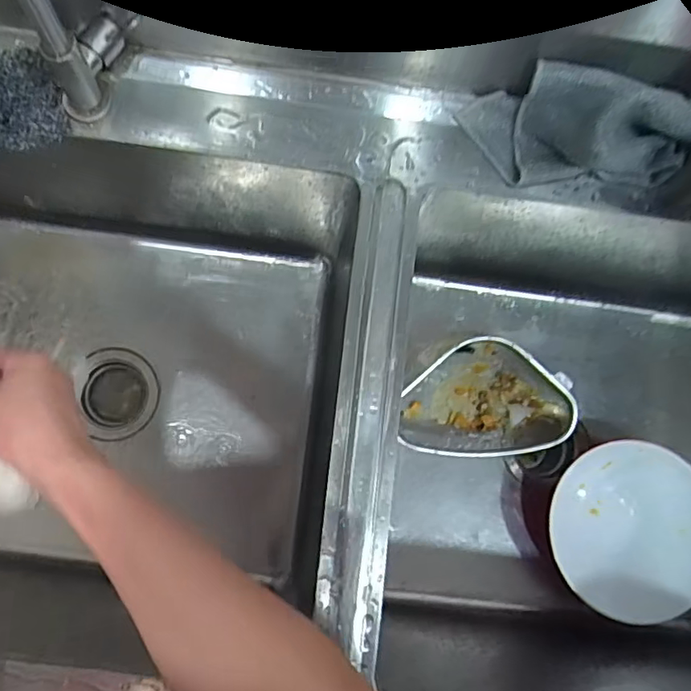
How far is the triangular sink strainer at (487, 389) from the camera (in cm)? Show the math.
Edge pixels: (401, 403), (578, 404)
Physical size ≈ 21.1 cm
Apparent size = √((578 − 401)² + (404 − 403)²) = 177 px
Focal length ≈ 550 px
Distance from the camera = focal length × physical size ÷ apparent size = 550 × 21.1 ÷ 177 = 65.6 cm
